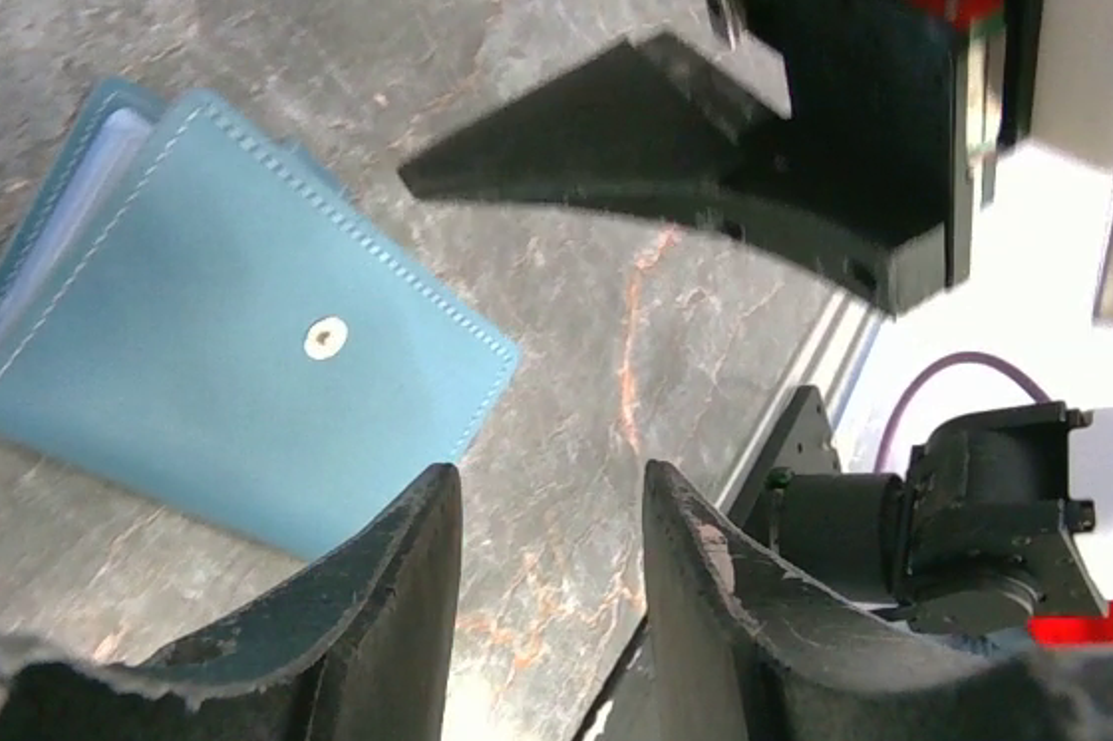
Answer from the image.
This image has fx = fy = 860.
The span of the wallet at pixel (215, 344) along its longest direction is 10.8 cm.
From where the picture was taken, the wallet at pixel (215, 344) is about 17.1 cm away.
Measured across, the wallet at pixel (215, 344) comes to 7.6 cm.
